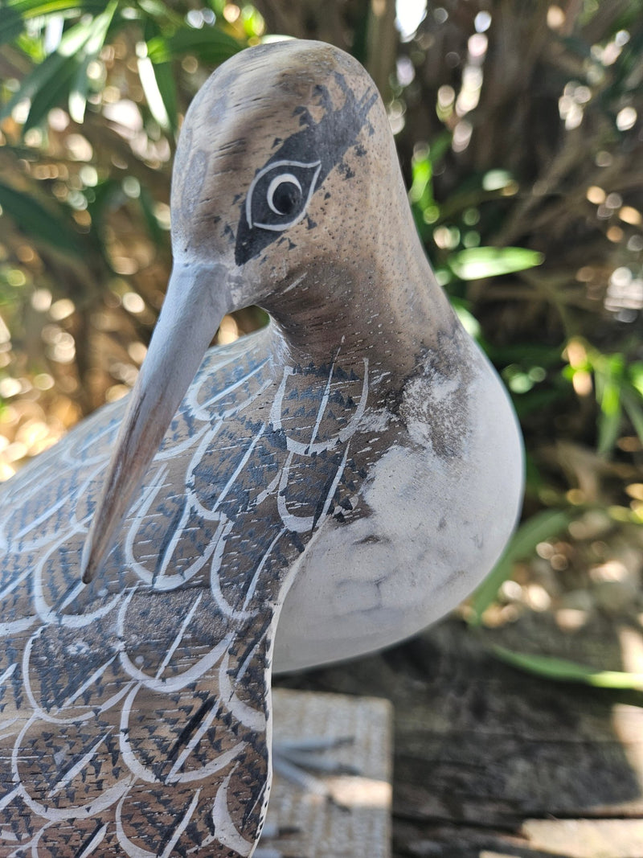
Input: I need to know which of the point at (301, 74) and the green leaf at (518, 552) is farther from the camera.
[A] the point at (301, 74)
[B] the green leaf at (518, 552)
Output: [B]
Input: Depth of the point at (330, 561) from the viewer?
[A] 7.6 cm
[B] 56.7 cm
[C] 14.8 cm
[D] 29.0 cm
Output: [C]
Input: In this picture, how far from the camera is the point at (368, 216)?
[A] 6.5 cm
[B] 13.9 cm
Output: [B]
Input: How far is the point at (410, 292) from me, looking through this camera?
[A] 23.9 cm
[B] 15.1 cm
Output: [B]
